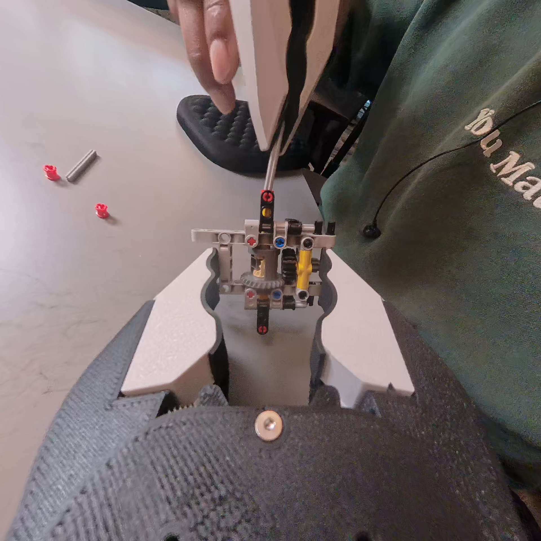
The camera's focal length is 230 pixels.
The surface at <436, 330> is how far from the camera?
Looks like 16.8cm.

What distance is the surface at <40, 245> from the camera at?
Its depth is about 14.0cm.

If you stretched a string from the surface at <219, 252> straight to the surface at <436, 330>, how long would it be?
About 16.6cm.

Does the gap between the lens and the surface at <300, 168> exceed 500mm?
no

